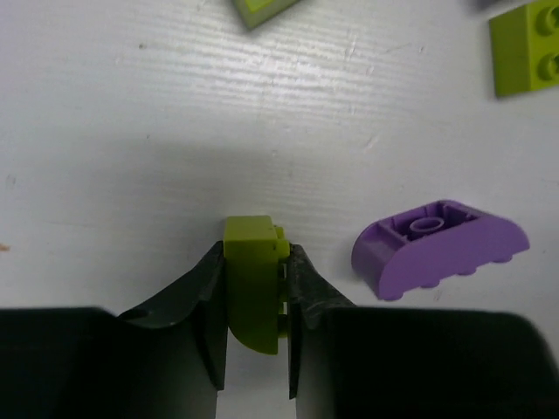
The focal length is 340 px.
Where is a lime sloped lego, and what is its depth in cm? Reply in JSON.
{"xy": [255, 244], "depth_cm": 12.0}
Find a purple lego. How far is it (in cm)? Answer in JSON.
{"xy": [438, 240], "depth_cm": 12.7}
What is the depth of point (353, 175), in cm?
15.0
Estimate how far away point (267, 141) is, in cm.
14.2
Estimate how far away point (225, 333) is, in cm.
12.2
